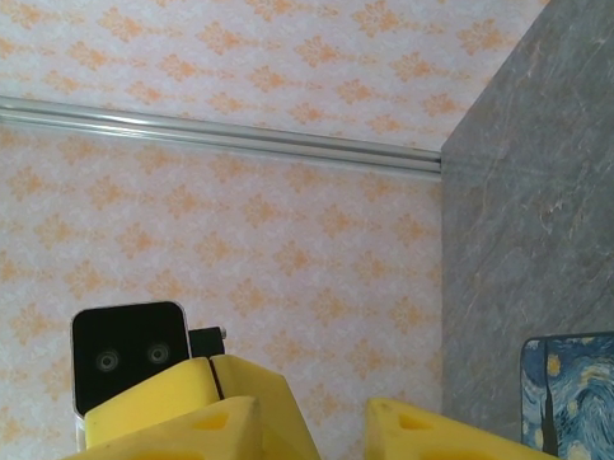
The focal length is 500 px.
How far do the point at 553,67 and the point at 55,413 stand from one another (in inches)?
29.22

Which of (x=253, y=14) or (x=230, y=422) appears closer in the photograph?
(x=230, y=422)

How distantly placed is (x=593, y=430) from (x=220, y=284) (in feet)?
1.904

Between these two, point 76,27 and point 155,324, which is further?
point 76,27

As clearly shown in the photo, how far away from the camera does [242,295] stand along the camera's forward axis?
757 mm

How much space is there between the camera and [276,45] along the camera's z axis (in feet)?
2.059

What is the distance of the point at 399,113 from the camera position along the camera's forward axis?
74.2 cm

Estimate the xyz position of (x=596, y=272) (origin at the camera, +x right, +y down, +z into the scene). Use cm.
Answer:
(22.2, 3.3, 37.5)

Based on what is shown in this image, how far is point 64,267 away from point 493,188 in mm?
614

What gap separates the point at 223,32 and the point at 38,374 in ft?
1.739

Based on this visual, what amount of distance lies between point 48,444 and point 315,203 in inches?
20.28

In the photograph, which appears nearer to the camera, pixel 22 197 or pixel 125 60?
pixel 125 60

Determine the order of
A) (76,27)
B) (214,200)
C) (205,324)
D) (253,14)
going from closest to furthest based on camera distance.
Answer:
(253,14) < (76,27) < (205,324) < (214,200)

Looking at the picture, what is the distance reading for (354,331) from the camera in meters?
0.755

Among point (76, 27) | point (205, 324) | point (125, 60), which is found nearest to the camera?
point (76, 27)

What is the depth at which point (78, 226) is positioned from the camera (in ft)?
2.513

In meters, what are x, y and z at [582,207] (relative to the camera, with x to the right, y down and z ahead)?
(0.225, -0.018, 0.400)

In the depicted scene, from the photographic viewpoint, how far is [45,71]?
725 mm

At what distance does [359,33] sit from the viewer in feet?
1.945

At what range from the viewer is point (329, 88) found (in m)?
0.703

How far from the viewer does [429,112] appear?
72.9 centimetres

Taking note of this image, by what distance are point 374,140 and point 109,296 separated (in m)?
0.481

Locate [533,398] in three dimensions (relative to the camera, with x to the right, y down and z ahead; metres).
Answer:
(0.142, 0.106, 0.308)
